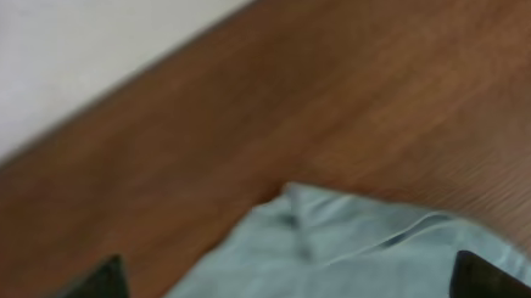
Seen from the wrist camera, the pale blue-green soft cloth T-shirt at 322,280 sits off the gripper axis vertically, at 0.111 meters down.
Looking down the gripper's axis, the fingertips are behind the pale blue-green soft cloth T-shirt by 0.104 meters.
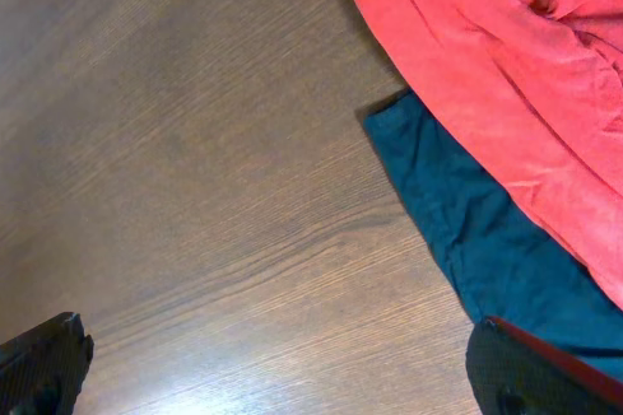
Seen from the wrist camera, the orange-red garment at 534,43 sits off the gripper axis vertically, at 0.044 meters up.
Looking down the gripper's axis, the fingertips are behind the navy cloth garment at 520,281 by 0.178 meters.
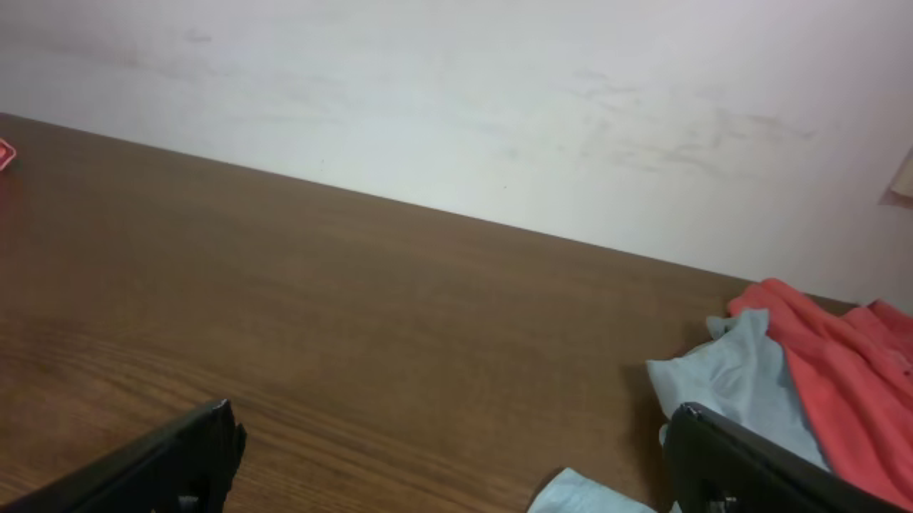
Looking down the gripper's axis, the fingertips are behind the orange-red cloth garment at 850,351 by 0.244 meters.
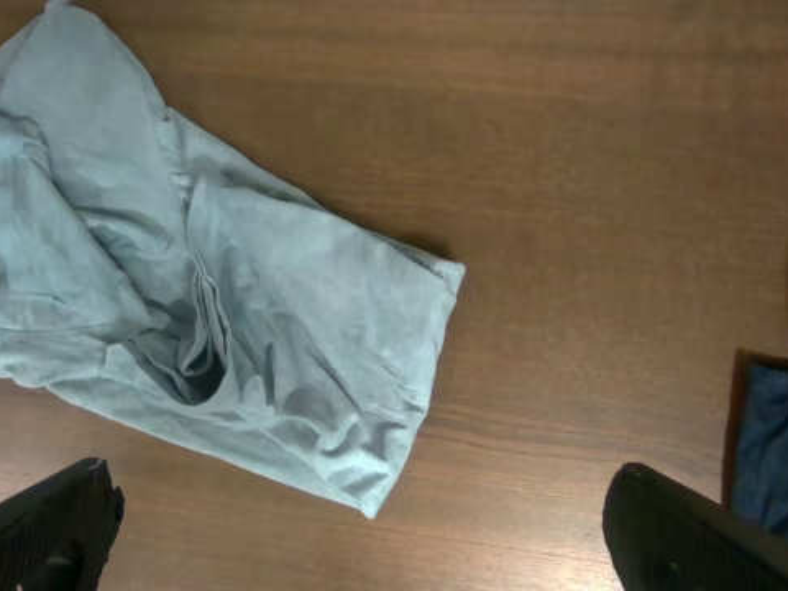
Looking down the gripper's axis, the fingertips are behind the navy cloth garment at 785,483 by 0.214 meters.
